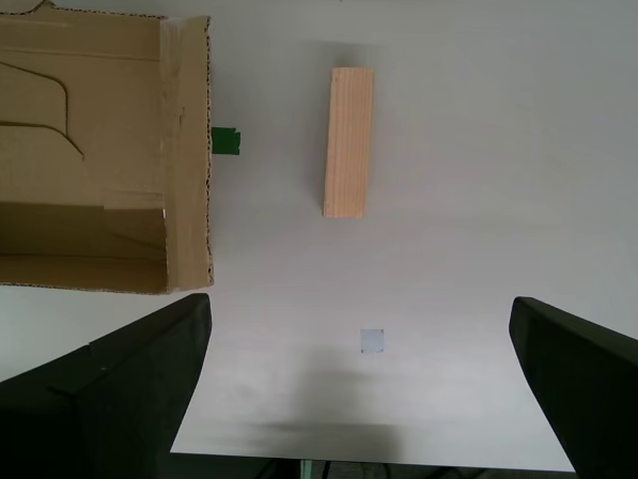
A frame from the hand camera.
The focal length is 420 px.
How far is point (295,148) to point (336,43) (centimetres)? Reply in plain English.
10.5 cm or so.
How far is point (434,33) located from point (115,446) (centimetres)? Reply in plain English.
Approximately 41.9 cm.
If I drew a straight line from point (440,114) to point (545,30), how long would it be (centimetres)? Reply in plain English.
I'd say 12.5 cm.
